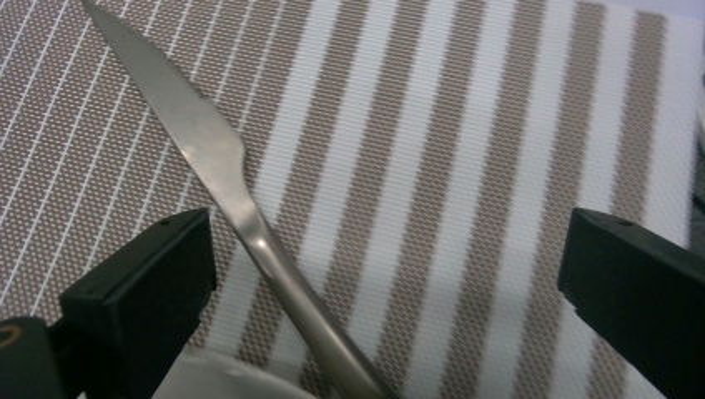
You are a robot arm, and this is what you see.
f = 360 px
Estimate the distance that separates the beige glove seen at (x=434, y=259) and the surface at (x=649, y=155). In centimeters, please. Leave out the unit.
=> not in the image
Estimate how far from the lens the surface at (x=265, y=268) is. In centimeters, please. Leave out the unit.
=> 12.6
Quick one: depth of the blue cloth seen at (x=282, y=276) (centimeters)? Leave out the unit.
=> no blue cloth in view
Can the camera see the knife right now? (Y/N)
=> Y
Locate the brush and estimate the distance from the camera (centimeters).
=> not in this picture
